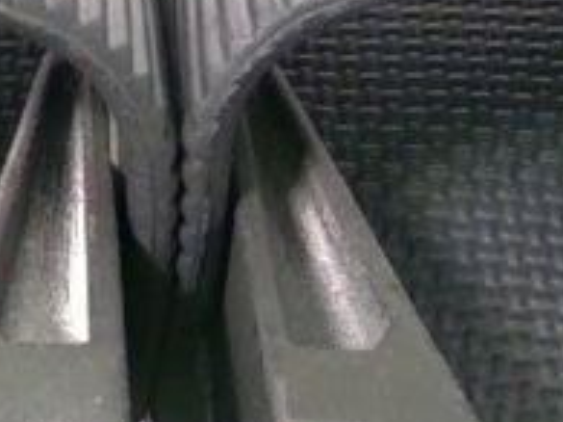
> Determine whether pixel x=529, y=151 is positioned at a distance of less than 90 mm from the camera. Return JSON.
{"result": false}
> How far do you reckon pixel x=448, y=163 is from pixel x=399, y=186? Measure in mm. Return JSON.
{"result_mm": 8}
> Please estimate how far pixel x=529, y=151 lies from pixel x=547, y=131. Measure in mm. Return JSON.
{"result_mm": 5}
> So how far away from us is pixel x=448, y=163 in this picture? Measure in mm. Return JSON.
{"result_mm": 128}
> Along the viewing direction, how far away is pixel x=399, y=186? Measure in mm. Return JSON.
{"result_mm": 125}
